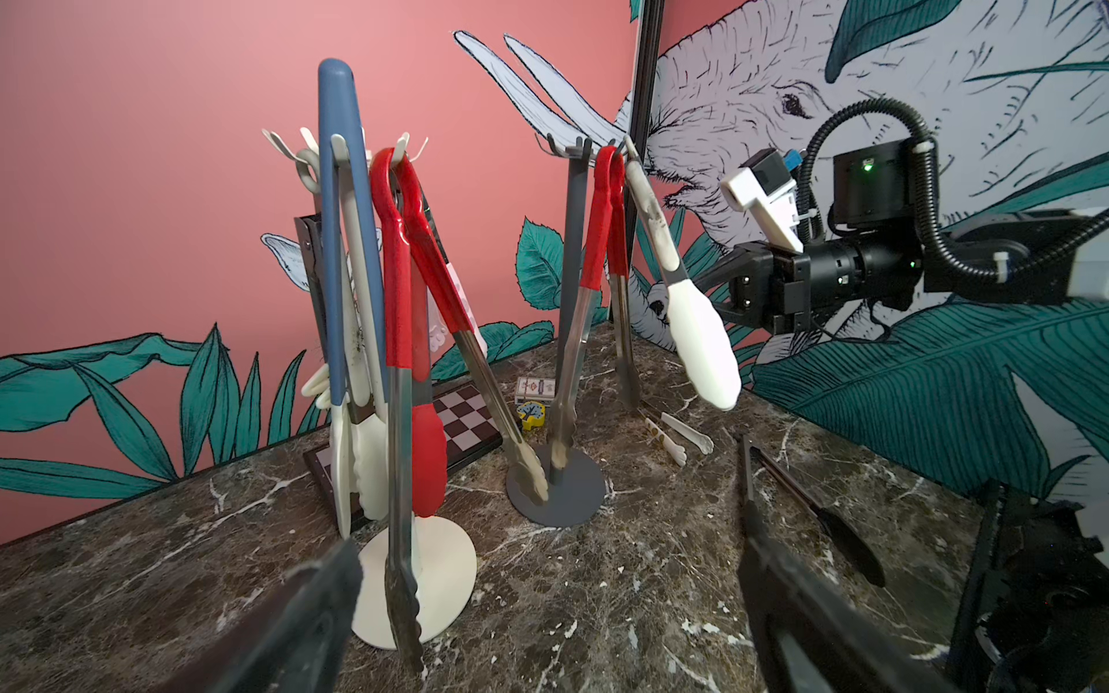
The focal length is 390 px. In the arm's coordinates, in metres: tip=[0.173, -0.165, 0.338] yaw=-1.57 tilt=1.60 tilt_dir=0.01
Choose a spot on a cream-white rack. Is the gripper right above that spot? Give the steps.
Cream-white rack: pixel (449, 570)
Going straight down, the gripper lands: below the picture
Offset right in the picture ≈ -0.100 m
Offset up in the picture ≈ 0.224 m
Picture right, in the arm's axes = (cos(yaw), sin(yaw)) = (cos(-1.57), sin(-1.57)) = (0.001, -1.000)
Picture up, in the arm's axes = (-sin(yaw), cos(yaw)) = (1.000, 0.001)
Move = offset right × picture right + offset up × picture up = -0.100 × (0.001, -1.000) + 0.224 × (1.000, 0.001) = (0.224, 0.100) m
New position = tip + move = (0.173, -0.165) + (0.224, 0.100) = (0.397, -0.065) m
Distance to move = √(0.224² + 0.100²) = 0.245 m
Lined up (within 0.02 m)? 0.245 ≥ 0.02, so no
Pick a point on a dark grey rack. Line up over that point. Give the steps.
Dark grey rack: pixel (573, 252)
Going straight down, the gripper lands: below the picture
Offset right in the picture ≈ 0.028 m
Offset up in the picture ≈ 0.330 m
Picture right, in the arm's axes = (cos(yaw), sin(yaw)) = (cos(-1.57), sin(-1.57)) = (0.001, -1.000)
Picture up, in the arm's axes = (-sin(yaw), cos(yaw)) = (1.000, 0.001)
Move = offset right × picture right + offset up × picture up = 0.028 × (0.001, -1.000) + 0.330 × (1.000, 0.001) = (0.330, -0.028) m
New position = tip + move = (0.173, -0.165) + (0.330, -0.028) = (0.503, -0.193) m
Distance to move = √(0.330² + (-0.028)²) = 0.331 m
Already lined up (within 0.02 m)? 0.331 ≥ 0.02, so no
